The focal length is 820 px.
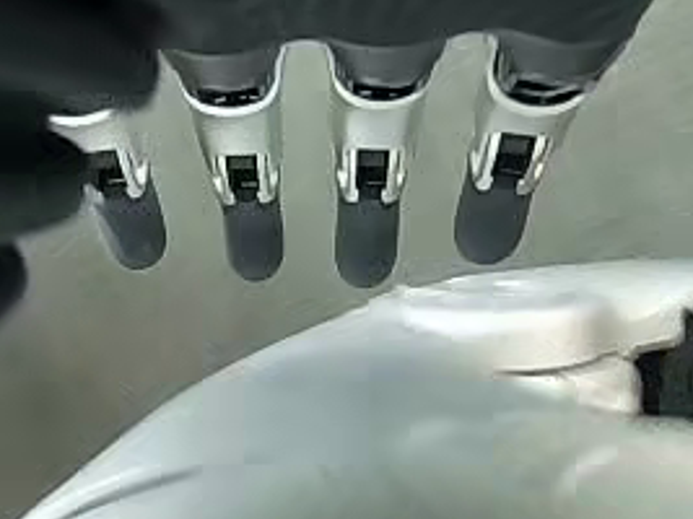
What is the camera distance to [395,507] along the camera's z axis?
0.145 meters

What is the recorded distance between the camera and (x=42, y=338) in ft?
2.397

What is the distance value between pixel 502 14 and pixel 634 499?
0.118 m

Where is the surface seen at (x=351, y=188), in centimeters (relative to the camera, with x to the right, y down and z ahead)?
(0.1, -1.3, 16.4)

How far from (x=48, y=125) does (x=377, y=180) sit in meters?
0.105

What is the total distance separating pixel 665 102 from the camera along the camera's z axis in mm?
617

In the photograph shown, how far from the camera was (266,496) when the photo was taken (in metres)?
0.142

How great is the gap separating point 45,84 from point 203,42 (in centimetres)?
2.1

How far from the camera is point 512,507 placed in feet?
0.499

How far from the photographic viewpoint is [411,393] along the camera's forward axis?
0.187 meters

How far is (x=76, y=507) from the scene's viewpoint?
13.8cm

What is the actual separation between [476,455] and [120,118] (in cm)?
9.8

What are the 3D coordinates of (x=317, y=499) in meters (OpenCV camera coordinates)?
(-0.005, 0.044, 0.143)

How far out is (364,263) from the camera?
7.50 inches

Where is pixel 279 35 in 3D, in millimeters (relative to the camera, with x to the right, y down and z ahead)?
(-6, -19, 76)

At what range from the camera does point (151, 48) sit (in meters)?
0.059
